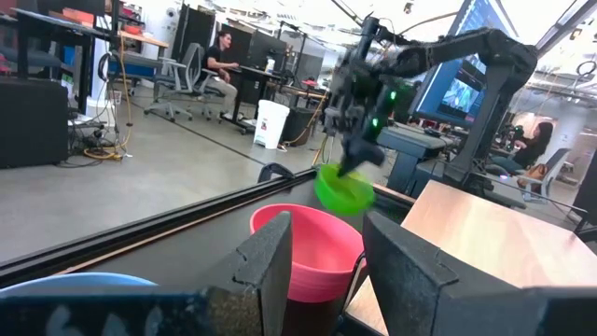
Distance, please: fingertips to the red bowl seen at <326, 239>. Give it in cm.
32.8 centimetres
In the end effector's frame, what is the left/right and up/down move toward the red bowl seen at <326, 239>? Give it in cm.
right: 2.5 centimetres and down: 18.1 centimetres
